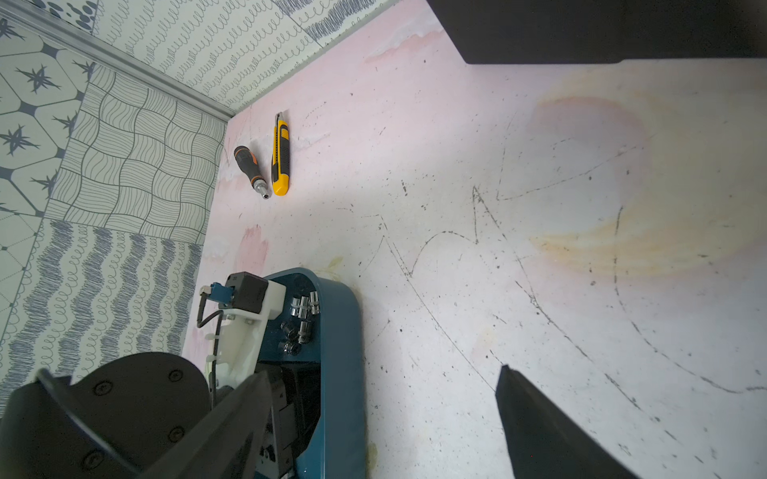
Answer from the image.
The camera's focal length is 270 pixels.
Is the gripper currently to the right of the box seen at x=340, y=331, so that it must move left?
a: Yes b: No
a: Yes

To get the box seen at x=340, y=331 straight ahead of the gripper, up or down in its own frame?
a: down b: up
a: down

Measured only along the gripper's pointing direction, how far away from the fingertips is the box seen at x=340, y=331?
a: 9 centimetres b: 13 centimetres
b: 13 centimetres

